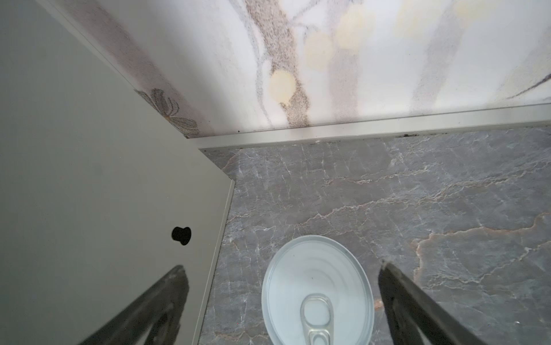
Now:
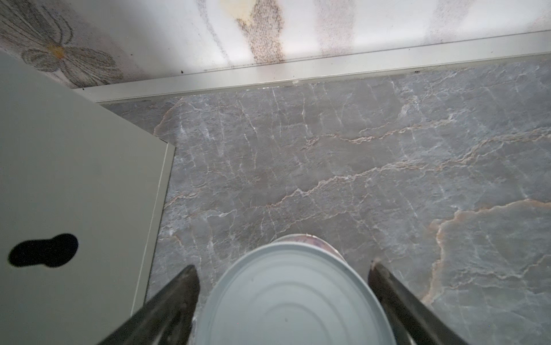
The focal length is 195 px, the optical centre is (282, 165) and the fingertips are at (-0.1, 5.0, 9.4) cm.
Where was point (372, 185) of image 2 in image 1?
[370, 213]
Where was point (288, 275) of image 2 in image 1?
[313, 253]
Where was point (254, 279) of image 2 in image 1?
[295, 255]
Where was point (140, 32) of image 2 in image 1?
[218, 109]
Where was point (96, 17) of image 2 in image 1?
[195, 102]
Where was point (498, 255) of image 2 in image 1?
[462, 265]
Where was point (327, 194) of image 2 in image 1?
[339, 218]
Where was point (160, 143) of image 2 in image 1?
[228, 179]
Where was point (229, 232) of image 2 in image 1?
[270, 241]
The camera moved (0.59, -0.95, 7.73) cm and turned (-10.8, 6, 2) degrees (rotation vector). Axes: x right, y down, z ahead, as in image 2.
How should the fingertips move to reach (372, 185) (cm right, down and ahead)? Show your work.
Same point in image 1: (370, 213)
Lens distortion: small
Corrected for the turn = (370, 213) rotated by (10.8, -6, -2) degrees = (345, 172)
Shift in x = 345 − 372 = -27 px
Pixels from centre = 345 − 282 = 63 px
Depth = (focal length × move right − pixels from centre × move ahead) / shift = (195 × 0.59 − 63 × 7.73) / (-27) = (115.05 − 486.99) / (-27) = -371.94 / (-27) = 13.8 cm
Right of the camera = (x − centre x) × depth / focal length = (372 − 282) × 13.8 / 195 = 6.4 cm
Down from the camera = (y − centre y) × depth / focal length = (185 − 165) × 13.8 / 195 = 1.4 cm
From the fingertips = (right, down, depth) − fingertips = (6.4, 1.4, 13.8) − (-0.1, 5.0, 9.4) = (6.5, -3.6, 4.4) cm
Between the fingers? no
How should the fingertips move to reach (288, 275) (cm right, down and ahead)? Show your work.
Same point in image 1: (313, 253)
Lens distortion: small
Corrected for the turn = (313, 253) rotated by (10.8, -6, -2) degrees = (293, 210)
Shift in y = 210 − 275 = -65 px
Pixels from centre = 210 − 165 = 45 px
Depth = (focal length × move down − pixels from centre × move ahead) / shift = (195 × (-0.95) − 45 × 7.73) / (-65) = (-185.25 − 347.85) / (-65) = -533.1 / (-65) = 8.2 cm
Right of the camera ≈ 0.2 cm
Down from the camera ≈ 4.4 cm
From the fingertips = (right, down, depth) − fingertips = (0.2, 4.4, 8.2) − (-0.1, 5.0, 9.4) = (0.3, -0.6, -1.2) cm
Between the fingers? maybe
